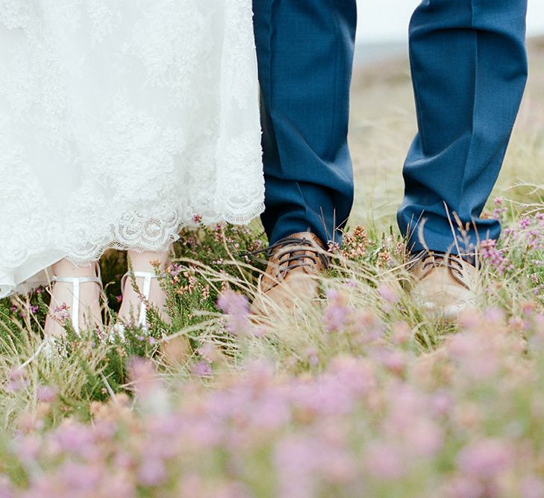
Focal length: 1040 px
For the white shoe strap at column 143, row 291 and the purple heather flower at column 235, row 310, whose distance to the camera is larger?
The white shoe strap

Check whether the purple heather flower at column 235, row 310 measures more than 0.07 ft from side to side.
Yep

